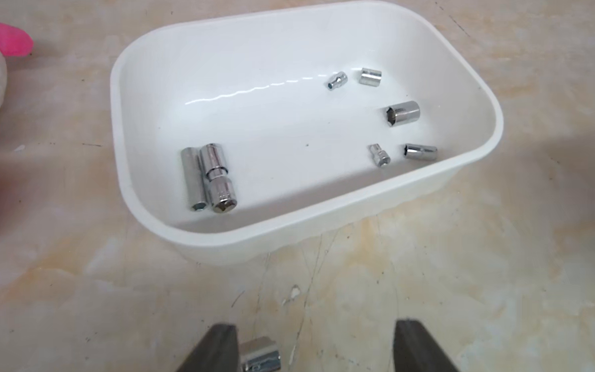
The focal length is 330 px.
> Can you tell how far the spot at [288, 308] is from the camera?
215 mm.
> How far is the spot at [459, 8] from where the picture was taken?
411 mm.
> How far off is the spot at [378, 27] from whoever took this picture?
286 mm.
> Estimate, in the real 3D scene, the distance from the spot at [288, 308] to the spot at [86, 76].
250 mm.
